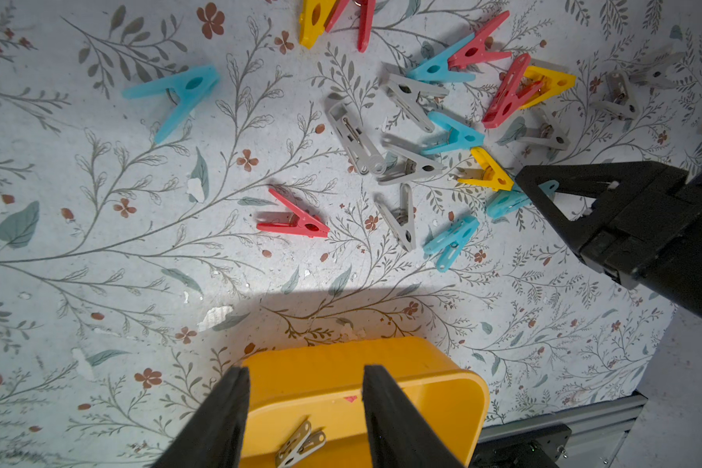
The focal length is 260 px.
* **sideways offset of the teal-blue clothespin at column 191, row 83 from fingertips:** 7 cm to the left
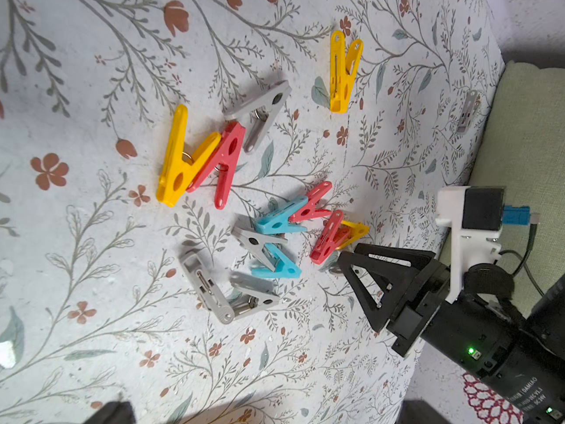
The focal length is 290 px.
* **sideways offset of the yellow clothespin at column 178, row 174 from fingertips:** 6 cm to the left
